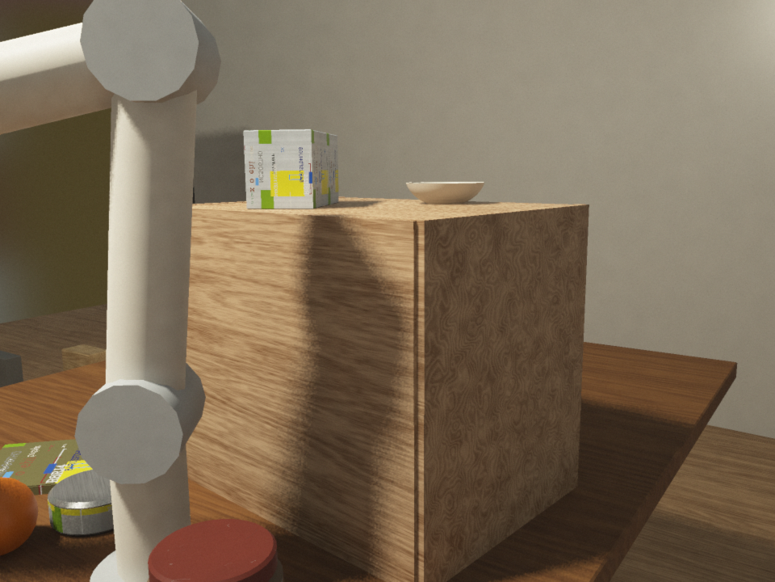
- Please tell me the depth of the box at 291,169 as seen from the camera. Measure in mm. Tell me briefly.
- Estimated at 664 millimetres.
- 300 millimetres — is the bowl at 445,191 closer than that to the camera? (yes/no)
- No
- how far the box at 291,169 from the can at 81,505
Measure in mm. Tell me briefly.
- 371 millimetres or so.
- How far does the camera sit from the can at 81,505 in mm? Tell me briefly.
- 651 millimetres or so.
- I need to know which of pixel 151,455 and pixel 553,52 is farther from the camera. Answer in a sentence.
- I'd go with pixel 553,52.
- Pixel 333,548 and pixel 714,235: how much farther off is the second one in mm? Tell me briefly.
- Close to 2054 millimetres.
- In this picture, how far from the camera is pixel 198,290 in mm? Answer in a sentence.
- It's roughly 714 millimetres from the lens.
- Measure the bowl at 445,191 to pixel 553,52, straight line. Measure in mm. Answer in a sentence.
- My estimate is 2523 millimetres.
